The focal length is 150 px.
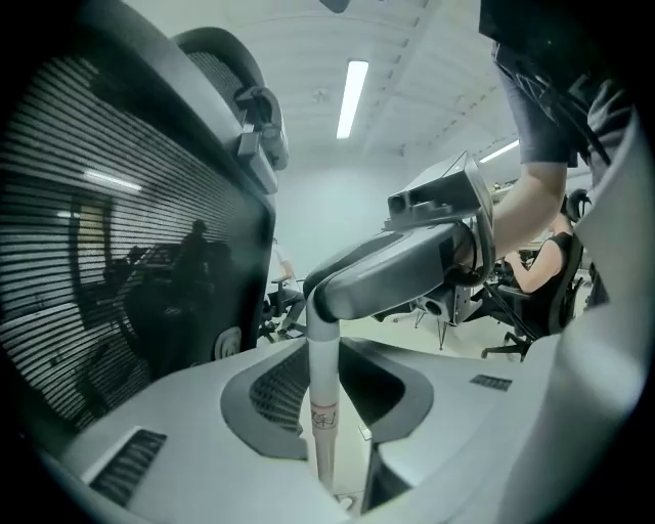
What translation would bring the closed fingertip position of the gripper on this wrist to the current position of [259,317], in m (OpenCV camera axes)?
(-0.173, 0.108, 0.263)

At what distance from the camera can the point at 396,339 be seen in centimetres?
139.5

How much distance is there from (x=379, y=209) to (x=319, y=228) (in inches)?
46.05

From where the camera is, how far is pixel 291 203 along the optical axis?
262.6 cm

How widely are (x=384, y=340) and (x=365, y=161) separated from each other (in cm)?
301.6

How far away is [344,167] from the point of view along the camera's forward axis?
8.720 ft

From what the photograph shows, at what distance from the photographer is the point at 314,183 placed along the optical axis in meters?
2.635

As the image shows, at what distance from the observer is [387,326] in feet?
5.438

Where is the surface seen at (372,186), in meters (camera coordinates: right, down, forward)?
(0.930, -1.315, 2.695)

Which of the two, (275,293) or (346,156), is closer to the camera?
(275,293)

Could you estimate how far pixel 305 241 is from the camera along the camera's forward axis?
267.7 centimetres

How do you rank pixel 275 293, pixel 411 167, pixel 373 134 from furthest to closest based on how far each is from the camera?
pixel 411 167, pixel 373 134, pixel 275 293

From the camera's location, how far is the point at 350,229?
8.883ft

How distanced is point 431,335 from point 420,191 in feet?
5.927

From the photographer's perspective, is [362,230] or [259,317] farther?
[362,230]

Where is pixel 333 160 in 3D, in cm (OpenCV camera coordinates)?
(19.9, -182.2, 264.2)

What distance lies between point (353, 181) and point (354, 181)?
0.065 feet

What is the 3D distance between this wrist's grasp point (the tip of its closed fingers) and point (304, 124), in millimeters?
2860

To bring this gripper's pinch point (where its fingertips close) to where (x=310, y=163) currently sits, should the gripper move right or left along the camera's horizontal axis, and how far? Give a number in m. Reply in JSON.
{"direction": "left", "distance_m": 0.230}

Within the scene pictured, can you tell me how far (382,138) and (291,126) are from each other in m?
1.716

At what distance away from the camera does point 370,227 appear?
2.722 meters

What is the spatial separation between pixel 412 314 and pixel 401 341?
0.622m

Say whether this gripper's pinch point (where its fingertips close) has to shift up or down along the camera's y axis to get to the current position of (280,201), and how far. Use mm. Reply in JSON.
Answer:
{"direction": "up", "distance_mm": 1039}

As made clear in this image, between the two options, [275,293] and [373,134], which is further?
[373,134]

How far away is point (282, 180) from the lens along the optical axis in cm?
259.7

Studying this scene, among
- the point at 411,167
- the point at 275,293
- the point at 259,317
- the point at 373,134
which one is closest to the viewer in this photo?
the point at 259,317

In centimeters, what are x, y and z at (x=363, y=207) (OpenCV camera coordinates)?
(75.2, -90.1, 269.9)
